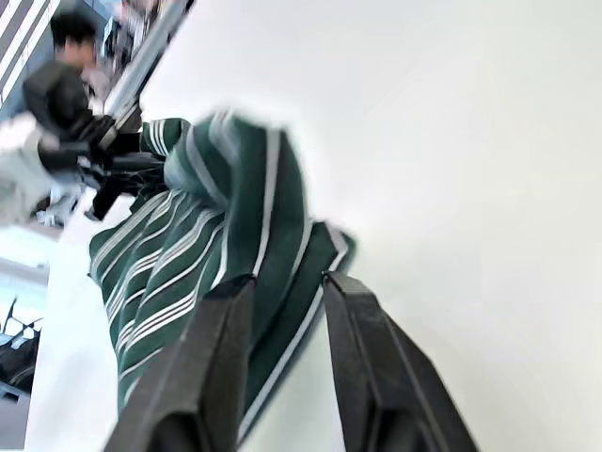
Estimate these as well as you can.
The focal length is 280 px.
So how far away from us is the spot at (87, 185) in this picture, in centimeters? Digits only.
31.5
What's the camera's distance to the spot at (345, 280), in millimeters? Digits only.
89
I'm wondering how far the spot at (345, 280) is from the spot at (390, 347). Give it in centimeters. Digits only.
2.9
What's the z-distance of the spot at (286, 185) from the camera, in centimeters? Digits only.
11.6
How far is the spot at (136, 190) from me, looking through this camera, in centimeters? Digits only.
30.3
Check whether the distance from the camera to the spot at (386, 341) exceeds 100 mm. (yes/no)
no
